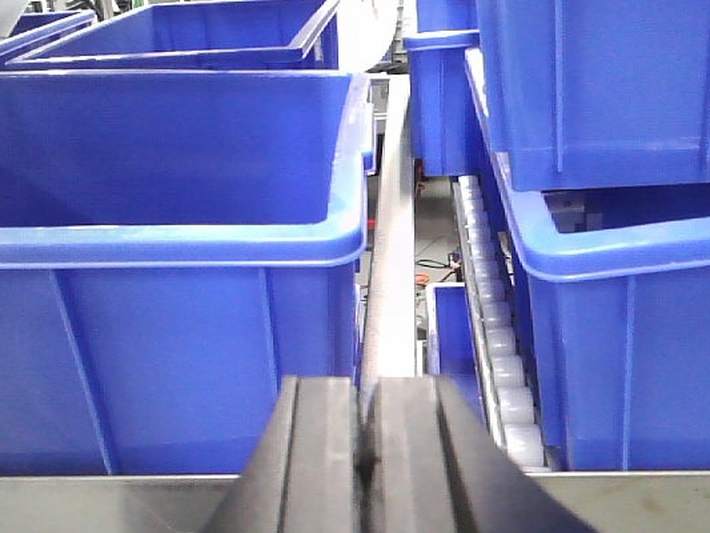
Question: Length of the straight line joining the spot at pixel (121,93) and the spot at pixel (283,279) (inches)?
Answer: approximately 14.3 in

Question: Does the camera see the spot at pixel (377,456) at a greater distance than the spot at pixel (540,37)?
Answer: no

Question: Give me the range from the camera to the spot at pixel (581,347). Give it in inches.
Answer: approximately 13.2 in

